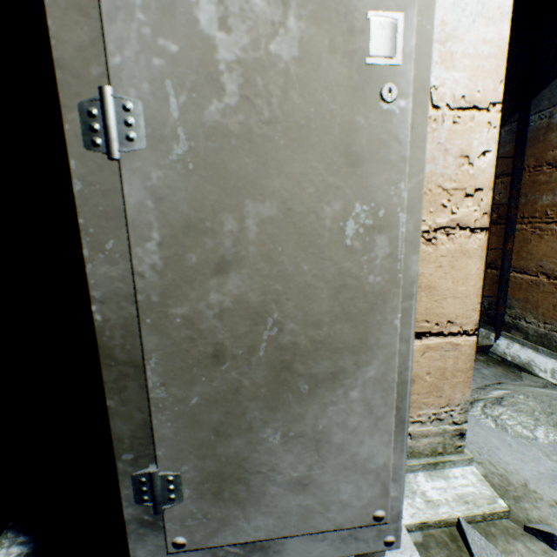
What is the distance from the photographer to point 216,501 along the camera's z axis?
1.81ft

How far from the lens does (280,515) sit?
574mm

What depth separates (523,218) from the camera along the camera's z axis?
1.83 metres

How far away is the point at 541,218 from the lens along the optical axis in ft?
5.62

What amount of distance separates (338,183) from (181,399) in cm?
47

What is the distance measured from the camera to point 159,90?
0.41m

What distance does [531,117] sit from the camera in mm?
1747

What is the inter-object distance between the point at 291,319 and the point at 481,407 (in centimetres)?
148

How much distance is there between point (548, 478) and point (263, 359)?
1326mm

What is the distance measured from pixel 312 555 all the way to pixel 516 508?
2.68 feet

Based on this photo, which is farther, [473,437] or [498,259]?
[498,259]

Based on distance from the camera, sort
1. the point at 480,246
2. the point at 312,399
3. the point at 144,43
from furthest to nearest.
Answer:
the point at 480,246 → the point at 312,399 → the point at 144,43

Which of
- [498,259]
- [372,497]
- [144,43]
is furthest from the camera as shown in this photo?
[498,259]

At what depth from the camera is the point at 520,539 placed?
0.85 meters

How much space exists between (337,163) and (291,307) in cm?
26

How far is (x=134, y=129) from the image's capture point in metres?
0.42

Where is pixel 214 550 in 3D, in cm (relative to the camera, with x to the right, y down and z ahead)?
(-13, 57, 59)

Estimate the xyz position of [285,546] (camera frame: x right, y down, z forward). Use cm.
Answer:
(2, 58, 60)

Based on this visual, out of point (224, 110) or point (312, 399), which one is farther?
point (312, 399)

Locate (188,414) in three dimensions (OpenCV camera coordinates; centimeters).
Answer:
(-17, 25, 51)

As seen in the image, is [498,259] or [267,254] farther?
[498,259]

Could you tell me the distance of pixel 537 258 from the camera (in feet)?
5.74

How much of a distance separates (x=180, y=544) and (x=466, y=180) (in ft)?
3.67
